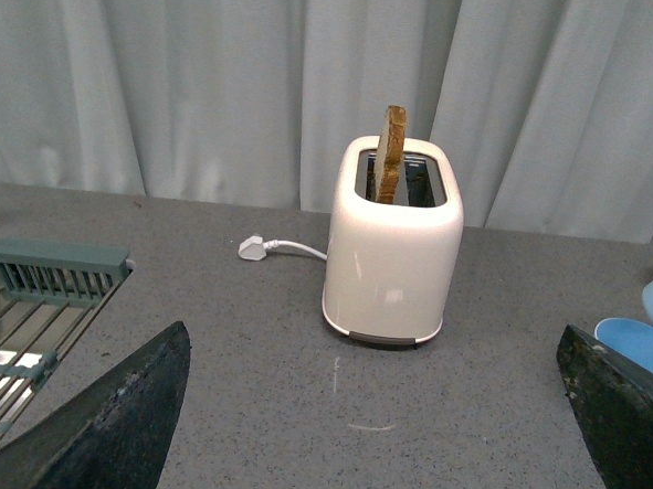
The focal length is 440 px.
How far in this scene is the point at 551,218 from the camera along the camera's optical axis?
706 millimetres

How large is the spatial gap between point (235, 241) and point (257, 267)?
79 mm

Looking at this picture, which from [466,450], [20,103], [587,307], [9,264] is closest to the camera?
[466,450]

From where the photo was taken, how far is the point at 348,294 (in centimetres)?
45.2

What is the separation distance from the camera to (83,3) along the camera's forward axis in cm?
60.3

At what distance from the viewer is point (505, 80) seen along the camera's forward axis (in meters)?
0.60

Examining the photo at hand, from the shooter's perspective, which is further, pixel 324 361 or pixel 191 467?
pixel 324 361

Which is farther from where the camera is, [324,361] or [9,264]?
[9,264]

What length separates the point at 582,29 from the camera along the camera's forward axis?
0.55 m

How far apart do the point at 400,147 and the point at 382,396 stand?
0.24 meters

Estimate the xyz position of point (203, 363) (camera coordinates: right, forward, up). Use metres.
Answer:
(-0.128, 0.457, -0.125)

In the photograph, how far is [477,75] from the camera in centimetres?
59.3

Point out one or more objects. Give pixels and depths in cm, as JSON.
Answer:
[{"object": "dish rack", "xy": [31, 306], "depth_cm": 59.0}]

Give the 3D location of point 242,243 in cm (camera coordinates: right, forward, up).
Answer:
(-11.7, 62.0, 0.1)

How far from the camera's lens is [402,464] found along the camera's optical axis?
372 mm

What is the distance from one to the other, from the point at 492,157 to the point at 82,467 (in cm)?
69.0

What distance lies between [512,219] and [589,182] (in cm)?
12.2

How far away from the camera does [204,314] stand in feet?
1.72
